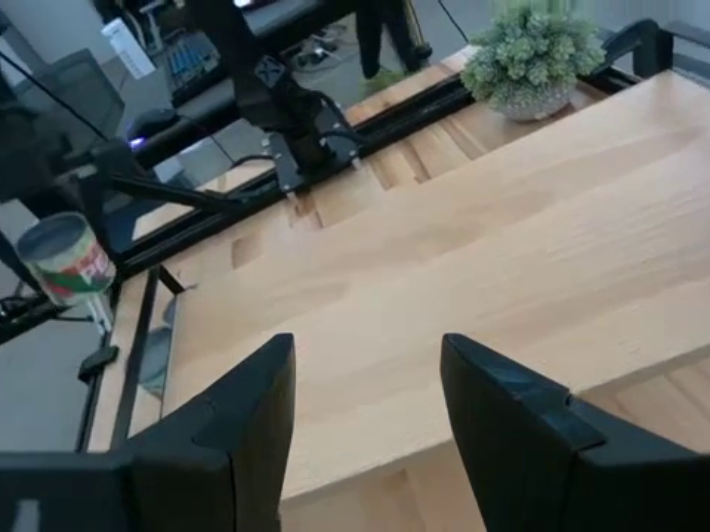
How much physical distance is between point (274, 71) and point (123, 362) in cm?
42.2

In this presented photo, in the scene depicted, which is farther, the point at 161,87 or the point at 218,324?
the point at 161,87

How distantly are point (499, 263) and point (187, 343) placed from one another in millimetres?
222

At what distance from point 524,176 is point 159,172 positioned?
0.901 m

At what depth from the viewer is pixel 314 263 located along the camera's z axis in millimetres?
354

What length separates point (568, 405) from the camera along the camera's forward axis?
7.2 cm

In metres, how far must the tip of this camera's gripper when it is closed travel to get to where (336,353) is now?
0.181

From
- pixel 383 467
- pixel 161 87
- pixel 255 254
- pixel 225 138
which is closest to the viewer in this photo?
pixel 383 467

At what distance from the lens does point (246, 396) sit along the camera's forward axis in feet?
0.239

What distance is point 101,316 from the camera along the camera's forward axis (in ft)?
2.213

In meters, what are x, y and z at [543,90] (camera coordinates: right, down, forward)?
(0.211, -0.197, 0.550)

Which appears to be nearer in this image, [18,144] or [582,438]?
[582,438]

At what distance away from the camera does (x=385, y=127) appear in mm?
724

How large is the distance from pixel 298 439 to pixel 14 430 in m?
2.105

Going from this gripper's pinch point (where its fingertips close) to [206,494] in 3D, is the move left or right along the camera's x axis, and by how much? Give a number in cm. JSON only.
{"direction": "left", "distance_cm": 2.1}

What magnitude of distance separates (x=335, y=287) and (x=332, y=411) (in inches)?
3.69

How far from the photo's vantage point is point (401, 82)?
0.845 m

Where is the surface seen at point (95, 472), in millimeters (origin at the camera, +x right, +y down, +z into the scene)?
(-19, 15, 34)

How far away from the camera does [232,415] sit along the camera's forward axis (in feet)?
0.219

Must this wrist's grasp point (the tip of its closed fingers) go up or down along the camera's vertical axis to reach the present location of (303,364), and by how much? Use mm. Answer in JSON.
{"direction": "down", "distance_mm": 40}

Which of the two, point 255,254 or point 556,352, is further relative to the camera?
point 255,254

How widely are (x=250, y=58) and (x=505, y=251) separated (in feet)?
1.466

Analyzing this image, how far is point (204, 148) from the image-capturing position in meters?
1.032

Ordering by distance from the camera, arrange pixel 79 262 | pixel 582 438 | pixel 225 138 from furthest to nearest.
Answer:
pixel 225 138 > pixel 79 262 > pixel 582 438

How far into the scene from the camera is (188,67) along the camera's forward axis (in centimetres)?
114.8

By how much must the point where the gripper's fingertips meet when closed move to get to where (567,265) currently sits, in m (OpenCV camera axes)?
(0.111, -0.020, 0.159)

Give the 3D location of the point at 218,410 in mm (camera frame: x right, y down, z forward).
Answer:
(-20, 21, 68)
